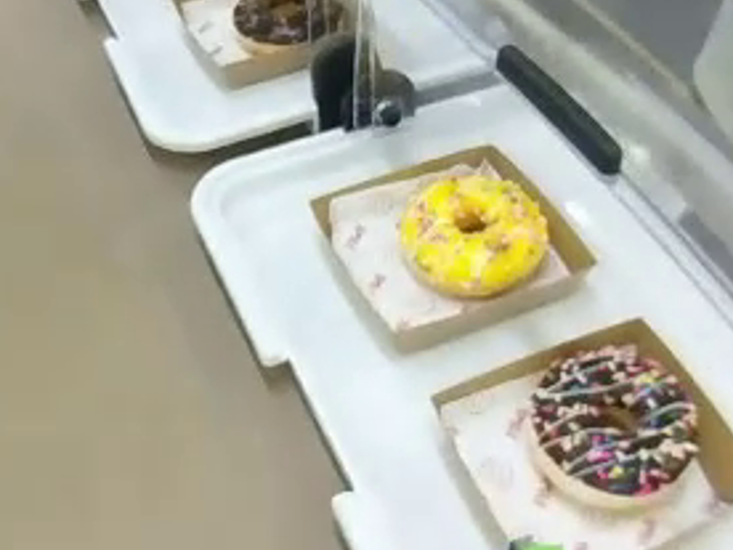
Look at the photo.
1. Between point [269, 192] and point [636, 389], what's closest to the camera?
[A] point [636, 389]
[B] point [269, 192]
A
2. Can you measure point [519, 341] to point [27, 394]?
[A] 21.3 centimetres
[B] 44.0 centimetres
[C] 30.6 centimetres
C
3. Which is further into the scene, point [211, 511] or point [365, 142]?
[A] point [211, 511]
[B] point [365, 142]
B
4. Straight-line distance, point [269, 192] to point [211, 511]?
[A] 36.3 centimetres
[B] 12.2 centimetres
[C] 25.2 centimetres
[D] 17.5 centimetres
C
5. Which is nearer to the camera, would you say: point [646, 65] or point [519, 341]?
[A] point [519, 341]
[B] point [646, 65]
B
6. Estimate how far from the lens point [27, 394] is.
[A] 18.2 centimetres
[B] 56.9 centimetres
[C] 32.2 centimetres
B
